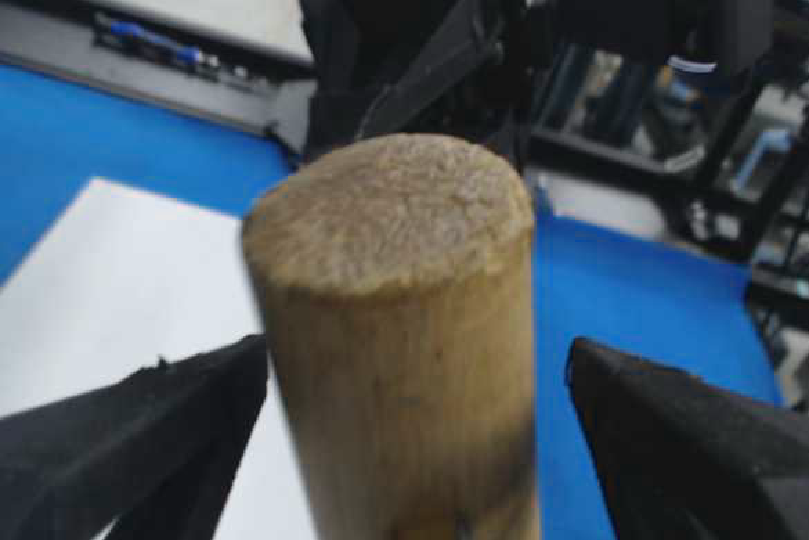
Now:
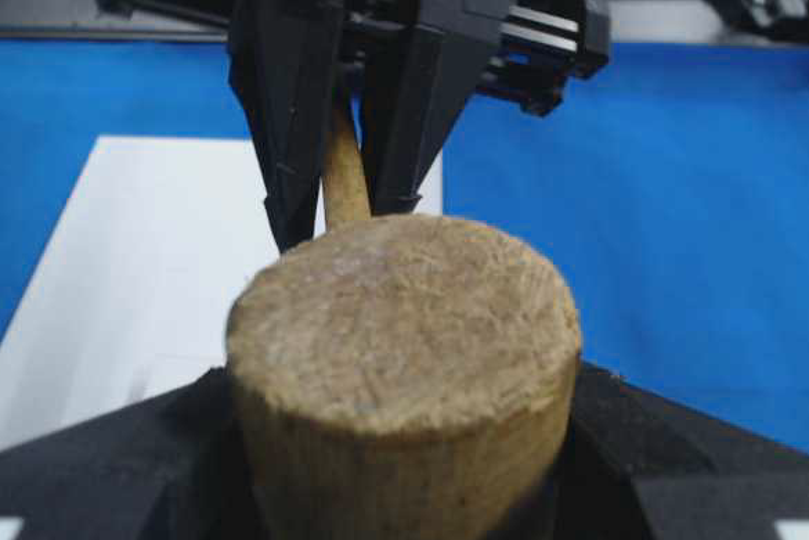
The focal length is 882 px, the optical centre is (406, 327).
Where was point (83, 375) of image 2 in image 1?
[32, 389]
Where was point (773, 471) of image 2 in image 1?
on the gripper
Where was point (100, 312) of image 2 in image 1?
[60, 335]
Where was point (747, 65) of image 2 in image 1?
[680, 267]
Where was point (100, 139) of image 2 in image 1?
[93, 179]
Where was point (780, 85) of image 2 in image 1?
[705, 291]
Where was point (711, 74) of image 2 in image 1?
[649, 266]
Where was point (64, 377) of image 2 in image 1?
[13, 386]
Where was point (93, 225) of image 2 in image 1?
[70, 255]
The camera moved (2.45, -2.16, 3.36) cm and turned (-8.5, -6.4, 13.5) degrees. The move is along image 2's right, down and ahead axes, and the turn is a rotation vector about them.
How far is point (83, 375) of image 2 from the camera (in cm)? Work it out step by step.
Match in image 1: (32, 389)
Lens distortion: small
With the camera's turn undone = (32, 389) rotated by (8.5, 6.4, -13.5) degrees = (153, 330)
Shift in x = 153 - 83 = 70 px
Pixels from centre = 153 - 406 = -253 px
Depth = (focal length × move right - pixels from centre × move ahead) / shift = (882 × 2.45 - (-253) × 3.36) / 70 = (2160.9 - (-850.08)) / 70 = 3010.98 / 70 = 43.0 cm
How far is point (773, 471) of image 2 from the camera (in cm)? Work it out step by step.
Match in image 1: it moves with the camera, so can't triangulate
Depth by eye ≈ 9.4 cm
